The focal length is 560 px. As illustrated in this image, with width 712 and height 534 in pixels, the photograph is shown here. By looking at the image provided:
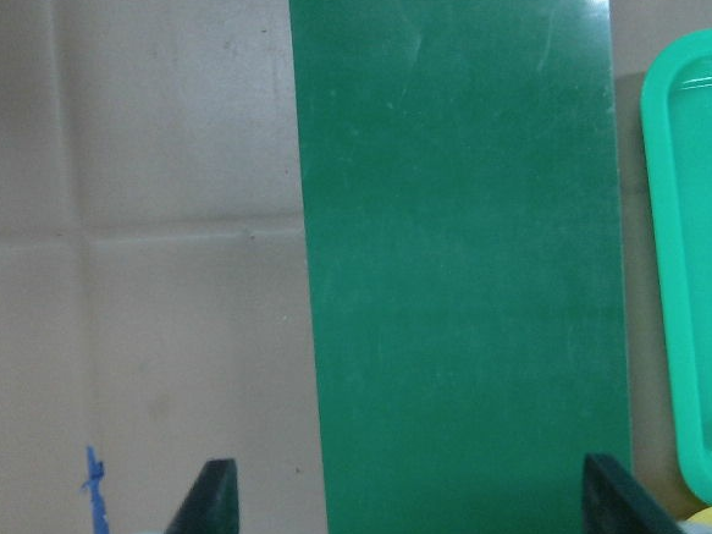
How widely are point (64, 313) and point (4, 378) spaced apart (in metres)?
0.056

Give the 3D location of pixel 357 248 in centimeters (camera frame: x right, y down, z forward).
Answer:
(0.1, -0.7, 22.4)

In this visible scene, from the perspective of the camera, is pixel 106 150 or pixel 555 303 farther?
pixel 106 150

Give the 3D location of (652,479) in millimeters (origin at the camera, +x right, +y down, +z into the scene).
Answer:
(173, 124, 325)

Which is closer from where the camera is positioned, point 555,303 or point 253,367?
point 555,303

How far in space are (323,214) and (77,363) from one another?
0.213 meters

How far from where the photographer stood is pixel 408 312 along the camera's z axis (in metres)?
0.225

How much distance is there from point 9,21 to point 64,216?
121mm

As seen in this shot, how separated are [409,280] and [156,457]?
21.7cm

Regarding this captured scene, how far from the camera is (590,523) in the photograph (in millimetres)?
140

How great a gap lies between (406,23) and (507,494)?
192 millimetres

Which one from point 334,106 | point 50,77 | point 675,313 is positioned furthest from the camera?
point 50,77

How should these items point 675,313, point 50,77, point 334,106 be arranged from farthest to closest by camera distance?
point 50,77 > point 675,313 > point 334,106

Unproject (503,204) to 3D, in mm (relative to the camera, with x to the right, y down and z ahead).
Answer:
(58, -24, 219)

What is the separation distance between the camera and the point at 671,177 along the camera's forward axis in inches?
11.98

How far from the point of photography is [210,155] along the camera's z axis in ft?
1.098

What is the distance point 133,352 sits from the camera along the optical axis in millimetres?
344

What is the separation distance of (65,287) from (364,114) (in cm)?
22.9

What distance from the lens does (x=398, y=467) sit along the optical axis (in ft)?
0.758

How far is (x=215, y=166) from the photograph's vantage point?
33.5 centimetres

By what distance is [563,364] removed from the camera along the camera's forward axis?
223mm

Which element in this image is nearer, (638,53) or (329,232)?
(329,232)

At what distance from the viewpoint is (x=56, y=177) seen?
34.1cm
